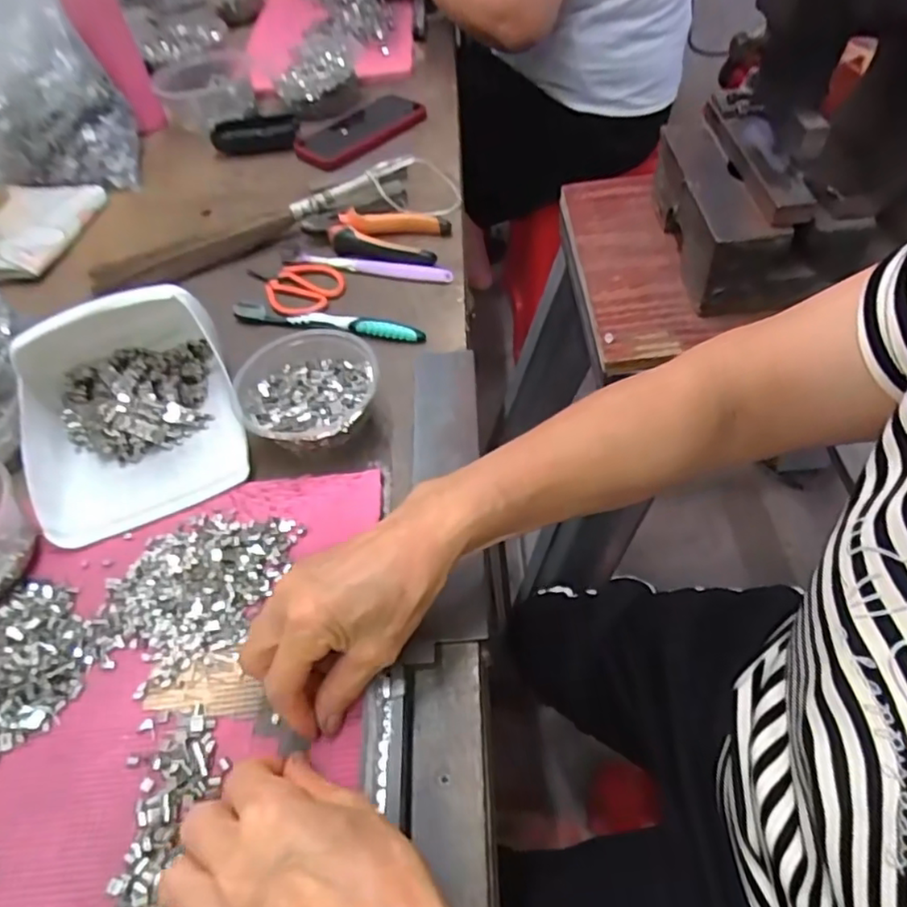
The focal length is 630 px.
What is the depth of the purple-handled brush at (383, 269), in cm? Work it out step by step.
Opposite edges: (294, 261), (454, 277)
Physical size parallel to the image plane ≈ 15.9 cm
Size in pixels = √((454 − 294)² + (277 − 261)²) = 161 px
Distance from the camera = focal length × physical size ÷ size in pixels = 630 × 15.9 ÷ 161 = 62.2 cm
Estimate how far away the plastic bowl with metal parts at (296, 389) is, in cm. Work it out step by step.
Opposite edges: (232, 385), (377, 385)
Physical size parallel to the image plane ≈ 11.1 cm
Size in pixels = 377 − 232 = 145 px
Distance from the camera = focal length × physical size ÷ size in pixels = 630 × 11.1 ÷ 145 = 48.2 cm
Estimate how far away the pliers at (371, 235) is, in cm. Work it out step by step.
Opposite edges: (329, 226), (449, 235)
Physical size parallel to the image plane ≈ 12.4 cm
Size in pixels = √((449 − 329)² + (235 − 226)²) = 120 px
Distance from the camera = focal length × physical size ÷ size in pixels = 630 × 12.4 ÷ 120 = 65.1 cm
